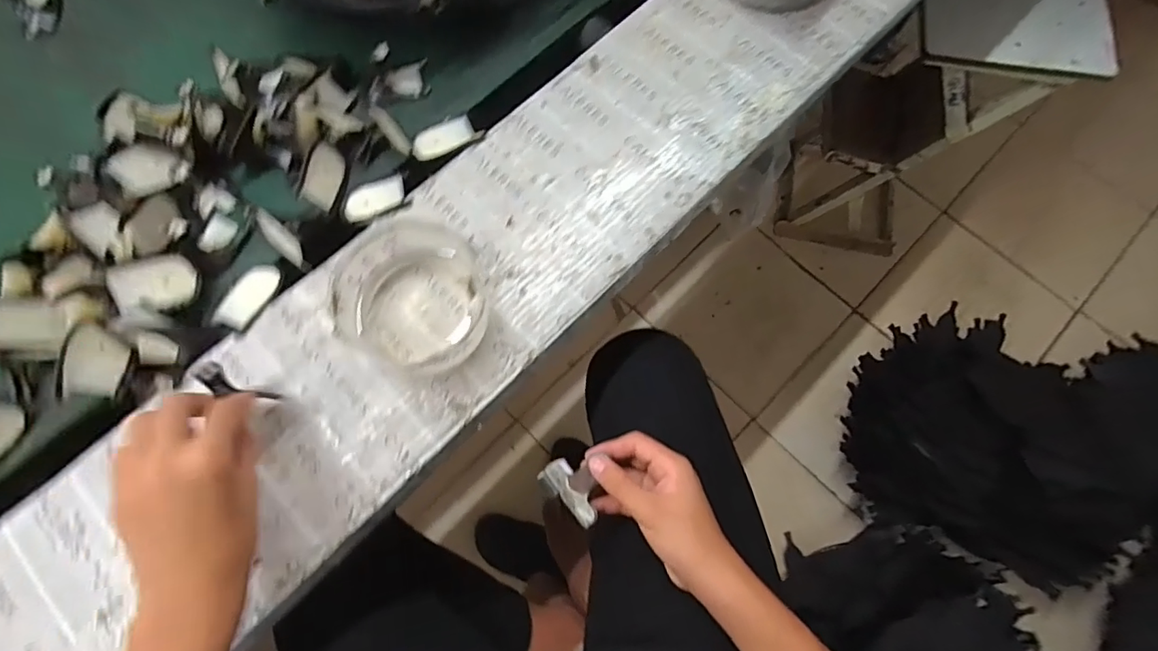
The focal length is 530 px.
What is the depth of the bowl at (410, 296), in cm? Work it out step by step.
Opposite edges: (329, 298), (490, 298)
Real size: about 13.0 cm
Size in pixels = 490 - 329 = 161 px
Distance = focal length * real size / size in pixels = 530 * 13.0 / 161 = 42.8 cm
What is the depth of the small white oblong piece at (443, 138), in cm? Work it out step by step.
Opposite edges: (412, 153), (472, 125)
Real size: about 6.6 cm
Size in pixels = sqrt((472 - 412)^2 + (153 - 125)^2) = 66 px
Distance = focal length * real size / size in pixels = 530 * 6.6 / 66 = 53.0 cm
